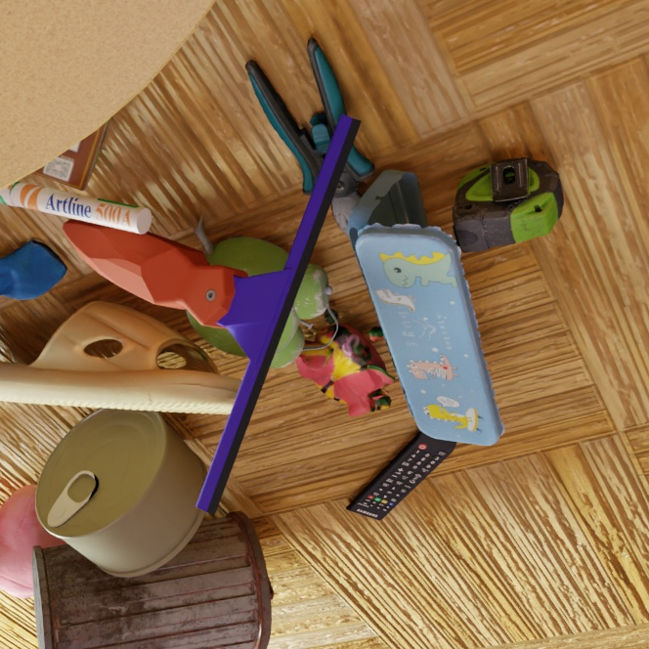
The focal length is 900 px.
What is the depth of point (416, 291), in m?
0.559
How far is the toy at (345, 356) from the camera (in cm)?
67.5
